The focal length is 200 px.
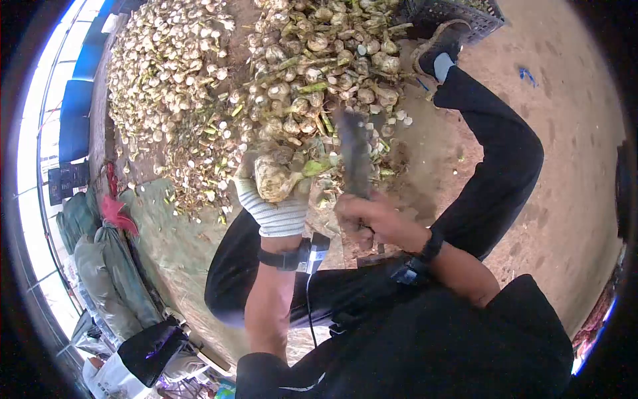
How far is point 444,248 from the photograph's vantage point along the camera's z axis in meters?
0.272

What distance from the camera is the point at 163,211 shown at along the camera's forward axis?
0.942 m

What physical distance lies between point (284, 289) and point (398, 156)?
1.682 feet

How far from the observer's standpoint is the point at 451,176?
58.9 cm

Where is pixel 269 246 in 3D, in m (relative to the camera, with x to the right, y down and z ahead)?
(-0.078, 0.082, 0.294)

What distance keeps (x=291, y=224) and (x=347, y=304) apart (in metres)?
0.230

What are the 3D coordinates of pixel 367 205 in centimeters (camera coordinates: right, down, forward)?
(6.1, 1.7, 26.7)

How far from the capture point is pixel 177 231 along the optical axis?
3.036 feet

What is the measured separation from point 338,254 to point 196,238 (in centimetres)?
72.7

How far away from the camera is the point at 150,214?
3.338 ft

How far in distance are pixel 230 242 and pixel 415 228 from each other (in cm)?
38.7

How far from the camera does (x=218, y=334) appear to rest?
1084mm

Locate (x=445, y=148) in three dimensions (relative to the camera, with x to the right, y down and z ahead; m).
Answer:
(0.412, -0.145, 0.576)

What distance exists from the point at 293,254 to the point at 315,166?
136 mm

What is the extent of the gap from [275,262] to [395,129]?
528mm

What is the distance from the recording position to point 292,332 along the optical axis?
0.892 m

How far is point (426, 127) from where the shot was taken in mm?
577

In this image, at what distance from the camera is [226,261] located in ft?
1.254
